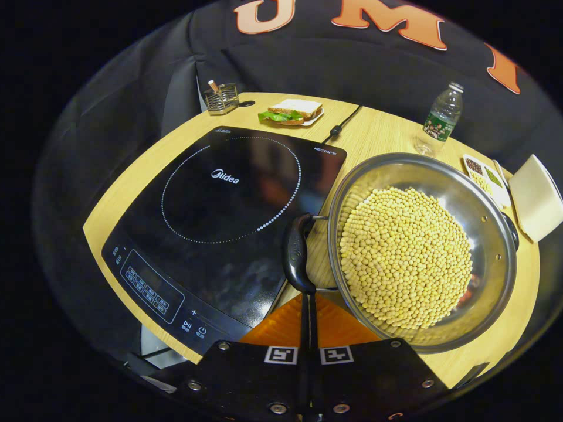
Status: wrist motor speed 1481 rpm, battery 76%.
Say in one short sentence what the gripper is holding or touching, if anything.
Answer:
The gripper appears to be at the black handle of the metal pan, likely gripping it.
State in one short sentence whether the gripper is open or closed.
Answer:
The gripper looks closed or nearly closed.
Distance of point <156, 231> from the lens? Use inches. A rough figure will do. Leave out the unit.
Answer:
8
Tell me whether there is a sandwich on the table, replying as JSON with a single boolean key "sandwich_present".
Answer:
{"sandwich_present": true}
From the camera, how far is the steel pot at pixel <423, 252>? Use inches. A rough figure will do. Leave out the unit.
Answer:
7
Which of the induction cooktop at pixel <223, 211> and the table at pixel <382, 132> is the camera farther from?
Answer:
table
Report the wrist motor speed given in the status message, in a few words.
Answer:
1481 rpm
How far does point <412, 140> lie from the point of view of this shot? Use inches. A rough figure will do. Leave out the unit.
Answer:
14
